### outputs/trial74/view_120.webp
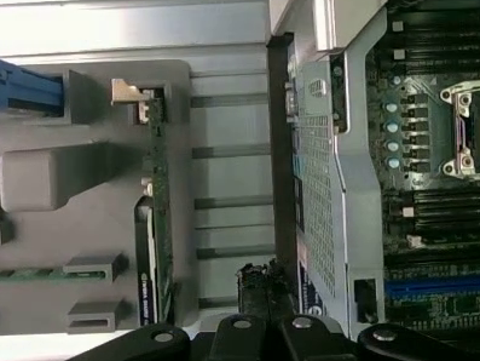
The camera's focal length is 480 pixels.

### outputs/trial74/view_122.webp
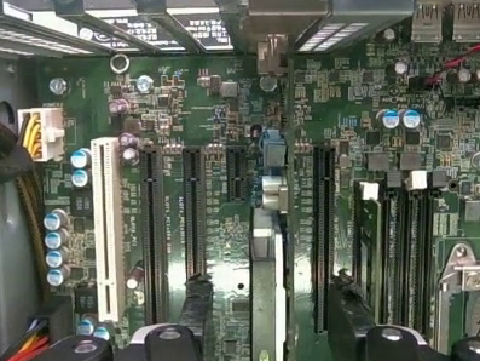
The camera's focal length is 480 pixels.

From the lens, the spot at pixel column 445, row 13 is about 20.3 centimetres away.
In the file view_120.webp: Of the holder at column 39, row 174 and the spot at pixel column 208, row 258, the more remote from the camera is the spot at pixel column 208, row 258.
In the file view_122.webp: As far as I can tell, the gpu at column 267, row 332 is 16.9 centimetres from the camera.
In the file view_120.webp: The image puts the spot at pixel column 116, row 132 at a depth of 36.3 centimetres.
